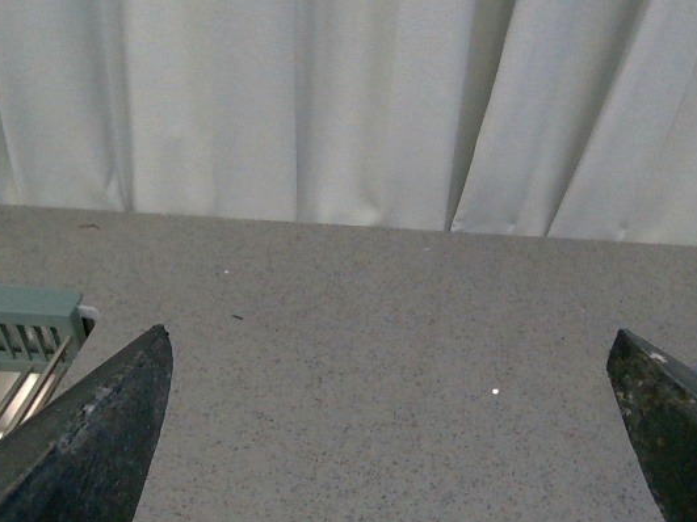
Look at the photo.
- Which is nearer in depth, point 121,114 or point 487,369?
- point 487,369
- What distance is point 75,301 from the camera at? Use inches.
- 18.5 inches
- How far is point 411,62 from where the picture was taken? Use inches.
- 21.7 inches
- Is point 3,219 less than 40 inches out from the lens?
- yep
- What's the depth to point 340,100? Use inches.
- 23.0 inches
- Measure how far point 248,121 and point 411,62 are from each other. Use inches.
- 7.5 inches
